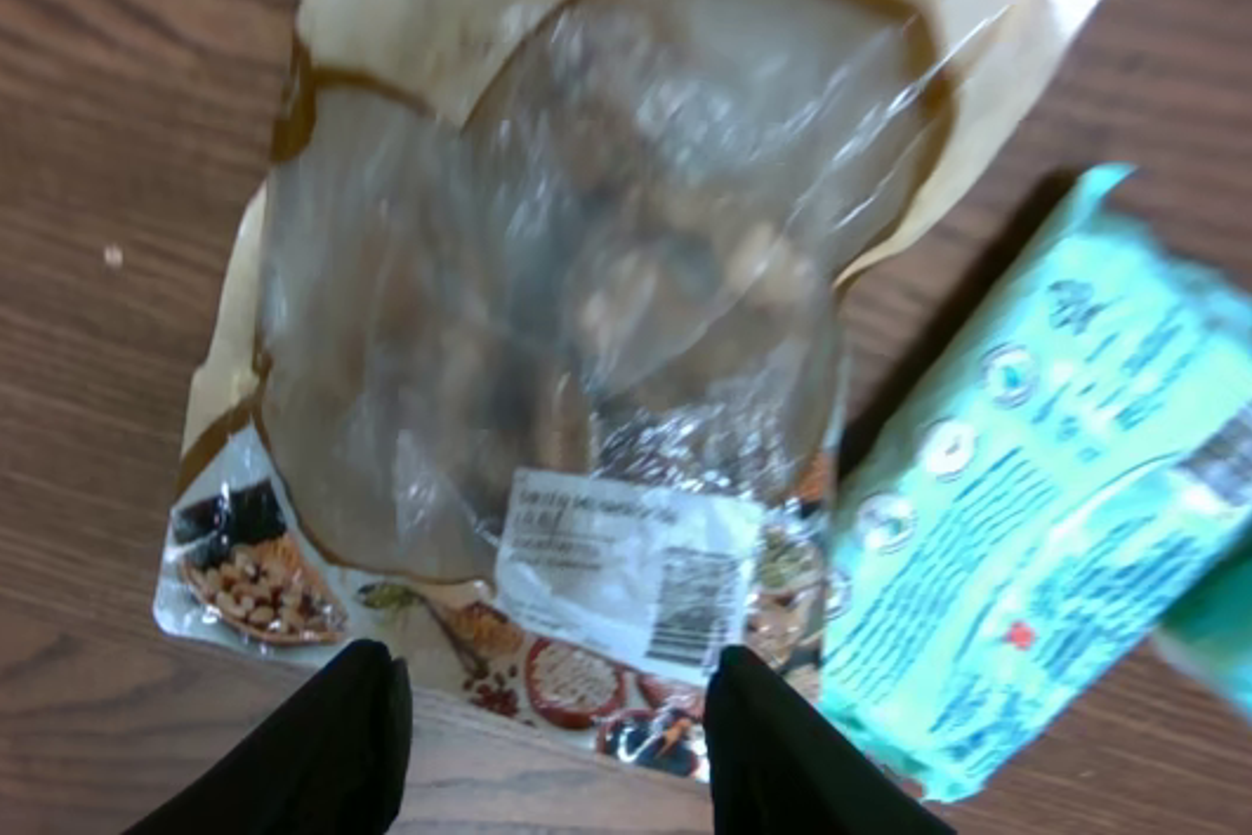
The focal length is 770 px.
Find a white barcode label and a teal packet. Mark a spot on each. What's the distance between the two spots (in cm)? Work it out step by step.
White barcode label: at (630, 546), depth ≈ 12.6 cm
Teal packet: at (1038, 505), depth ≈ 15.6 cm
Offset across the image ≈ 8.7 cm
Depth offset = 15.6 - 12.6 = 3.0 cm
Straight-line distance = sqrt(offset across the image^2 + depth offset^2) = sqrt(8.7^2 + 3.0^2) = 9.2 cm
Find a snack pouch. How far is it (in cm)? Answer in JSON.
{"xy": [545, 293], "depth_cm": 12.5}
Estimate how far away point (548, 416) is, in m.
0.127
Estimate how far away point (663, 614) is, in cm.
12.6
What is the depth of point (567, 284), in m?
0.124
